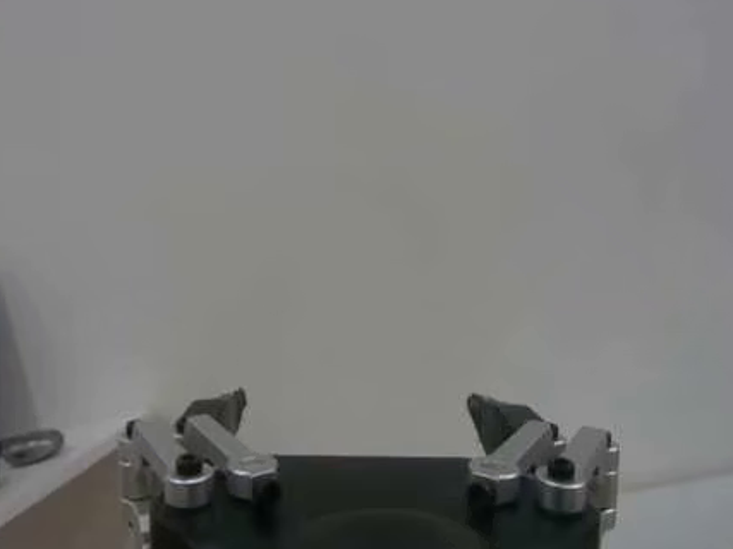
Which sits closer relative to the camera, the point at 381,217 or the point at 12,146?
the point at 381,217

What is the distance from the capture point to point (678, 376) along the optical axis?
626 mm

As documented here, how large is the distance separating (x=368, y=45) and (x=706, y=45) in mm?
358

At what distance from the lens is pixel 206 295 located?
69.1 cm

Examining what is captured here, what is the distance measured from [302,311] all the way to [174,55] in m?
0.351

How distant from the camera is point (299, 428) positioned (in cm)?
68.6

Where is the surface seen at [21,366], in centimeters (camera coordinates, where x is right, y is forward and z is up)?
(-46.4, 73.3, -12.3)

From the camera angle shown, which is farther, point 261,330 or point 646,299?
point 261,330

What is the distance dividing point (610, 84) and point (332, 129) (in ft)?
1.008

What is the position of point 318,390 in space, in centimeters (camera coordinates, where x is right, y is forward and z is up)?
(-5.9, 67.9, -13.9)

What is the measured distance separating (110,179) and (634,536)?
0.703 metres

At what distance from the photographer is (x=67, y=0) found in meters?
0.691

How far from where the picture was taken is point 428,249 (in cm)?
65.2

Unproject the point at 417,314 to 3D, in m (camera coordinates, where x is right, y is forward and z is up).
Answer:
(0.058, 0.658, -0.046)

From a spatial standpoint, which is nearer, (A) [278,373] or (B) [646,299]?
(B) [646,299]

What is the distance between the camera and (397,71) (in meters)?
0.642

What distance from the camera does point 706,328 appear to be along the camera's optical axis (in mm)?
620

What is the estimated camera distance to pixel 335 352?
0.674 m

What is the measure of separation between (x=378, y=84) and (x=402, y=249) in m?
0.191

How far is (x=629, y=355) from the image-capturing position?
0.631m

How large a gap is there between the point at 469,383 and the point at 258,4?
0.509m
